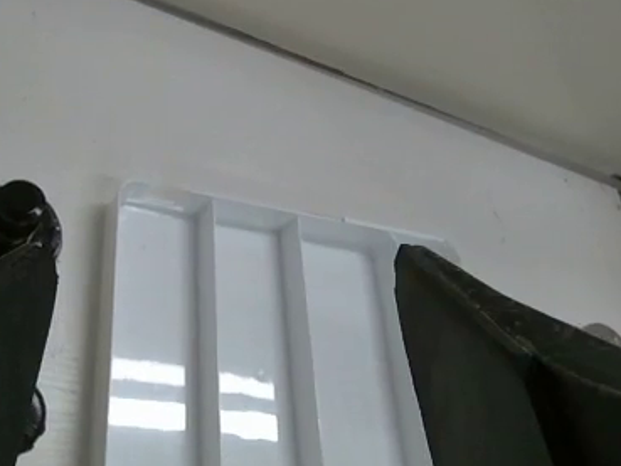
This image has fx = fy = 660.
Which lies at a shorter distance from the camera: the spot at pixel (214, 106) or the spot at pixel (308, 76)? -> spot at pixel (214, 106)
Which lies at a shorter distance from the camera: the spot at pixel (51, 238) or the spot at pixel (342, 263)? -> spot at pixel (51, 238)
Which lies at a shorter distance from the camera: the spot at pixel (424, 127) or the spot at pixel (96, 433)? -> spot at pixel (96, 433)
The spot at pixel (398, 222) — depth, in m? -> 0.685
